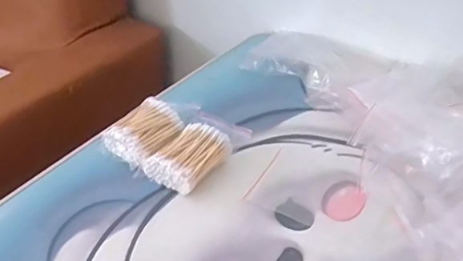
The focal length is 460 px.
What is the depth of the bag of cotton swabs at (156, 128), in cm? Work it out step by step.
Edge pixels: (130, 166), (199, 106)
Real span ≈ 9.9 cm
Span in pixels = √((199 − 130)² + (166 − 106)²) = 91 px
Depth = focal length × real span / span in pixels = 460 × 9.9 / 91 = 50.0 cm
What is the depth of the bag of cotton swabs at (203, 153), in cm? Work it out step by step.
Edge pixels: (142, 168), (251, 130)
Real span ≈ 11.8 cm
Span in pixels = √((251 − 142)² + (168 − 130)²) = 115 px
Depth = focal length × real span / span in pixels = 460 × 11.8 / 115 = 47.2 cm
